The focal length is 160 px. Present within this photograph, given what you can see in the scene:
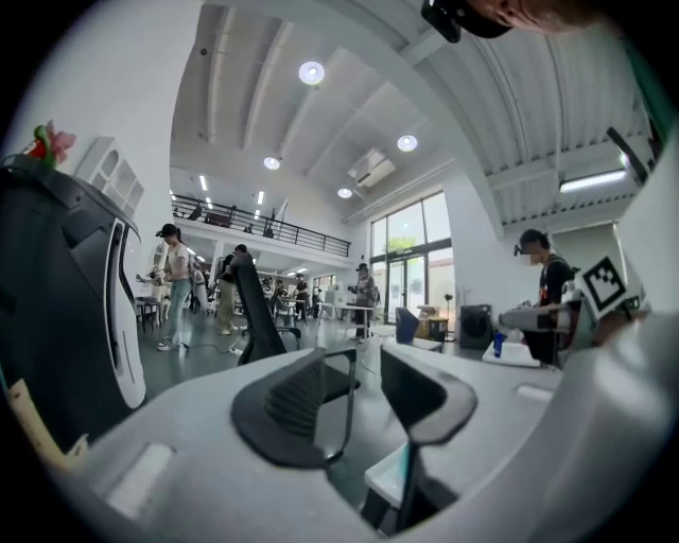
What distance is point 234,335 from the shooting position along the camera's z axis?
2.217 meters

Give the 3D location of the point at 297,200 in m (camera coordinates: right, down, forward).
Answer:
(-1.820, -2.589, 5.757)

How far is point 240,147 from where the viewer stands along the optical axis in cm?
427.6

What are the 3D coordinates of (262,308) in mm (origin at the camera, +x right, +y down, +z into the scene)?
(-259, 126, 463)

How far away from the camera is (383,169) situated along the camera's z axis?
14.358 ft

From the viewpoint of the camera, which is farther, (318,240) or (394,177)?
(318,240)

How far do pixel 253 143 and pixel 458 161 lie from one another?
6.126 meters

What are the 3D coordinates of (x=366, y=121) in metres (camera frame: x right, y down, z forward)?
(0.599, -4.111, 3.527)

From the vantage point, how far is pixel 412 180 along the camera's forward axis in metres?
4.297

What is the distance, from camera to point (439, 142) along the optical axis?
3672 mm

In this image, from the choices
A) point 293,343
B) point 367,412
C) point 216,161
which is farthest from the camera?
point 216,161

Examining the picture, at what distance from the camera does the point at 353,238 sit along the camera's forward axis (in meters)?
6.750

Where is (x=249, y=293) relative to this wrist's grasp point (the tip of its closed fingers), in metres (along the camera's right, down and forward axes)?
(-0.326, 0.031, 0.378)

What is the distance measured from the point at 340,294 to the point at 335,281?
4.238m

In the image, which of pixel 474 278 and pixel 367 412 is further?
pixel 474 278

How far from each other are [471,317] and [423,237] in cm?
281.1

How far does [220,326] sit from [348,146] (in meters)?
5.819

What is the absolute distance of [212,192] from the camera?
4817 millimetres

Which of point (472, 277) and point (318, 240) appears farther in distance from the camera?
point (318, 240)

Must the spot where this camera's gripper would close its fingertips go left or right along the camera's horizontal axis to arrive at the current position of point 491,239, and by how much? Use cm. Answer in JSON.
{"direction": "right", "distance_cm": 323.7}

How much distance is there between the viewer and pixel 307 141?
4297 millimetres

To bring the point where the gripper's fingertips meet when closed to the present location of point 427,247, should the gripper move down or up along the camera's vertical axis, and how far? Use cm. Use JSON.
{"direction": "up", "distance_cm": 66.4}

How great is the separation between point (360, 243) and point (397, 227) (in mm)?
1619

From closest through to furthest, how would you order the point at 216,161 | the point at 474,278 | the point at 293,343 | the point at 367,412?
the point at 367,412 → the point at 293,343 → the point at 474,278 → the point at 216,161

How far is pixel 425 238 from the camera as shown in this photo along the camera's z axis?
4499 mm

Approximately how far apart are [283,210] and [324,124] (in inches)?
125.77

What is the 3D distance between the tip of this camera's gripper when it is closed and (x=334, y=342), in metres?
2.990
